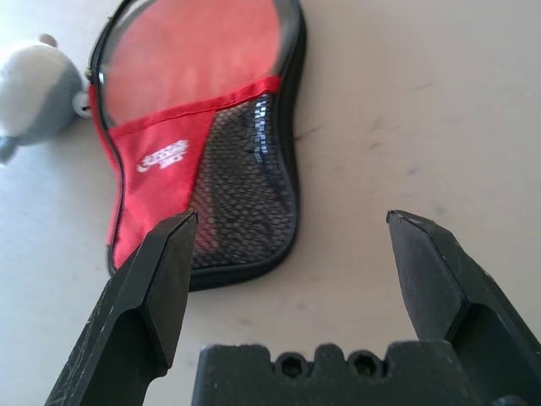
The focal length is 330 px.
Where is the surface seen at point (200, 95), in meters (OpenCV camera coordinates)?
(-0.044, -0.073, 0.223)

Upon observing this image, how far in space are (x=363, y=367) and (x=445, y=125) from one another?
178 millimetres

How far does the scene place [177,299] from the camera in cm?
9.9

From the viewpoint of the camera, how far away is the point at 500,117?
187mm

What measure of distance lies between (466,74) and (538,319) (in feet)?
0.476

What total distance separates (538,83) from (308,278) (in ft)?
0.569

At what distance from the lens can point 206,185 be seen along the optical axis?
0.193m

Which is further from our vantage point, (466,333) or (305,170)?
(305,170)

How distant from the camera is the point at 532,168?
0.172m

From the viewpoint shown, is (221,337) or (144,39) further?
(144,39)

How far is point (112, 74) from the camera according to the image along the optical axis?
26.3cm

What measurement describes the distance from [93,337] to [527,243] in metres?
0.187

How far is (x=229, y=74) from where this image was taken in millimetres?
225

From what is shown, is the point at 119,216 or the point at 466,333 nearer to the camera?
the point at 466,333

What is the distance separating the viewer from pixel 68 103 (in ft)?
0.857

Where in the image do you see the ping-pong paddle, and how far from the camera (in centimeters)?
(204, 51), 24.1 centimeters

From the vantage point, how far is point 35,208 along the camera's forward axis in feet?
0.877

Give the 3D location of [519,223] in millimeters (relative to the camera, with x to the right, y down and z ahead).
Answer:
(127, 10, 164)
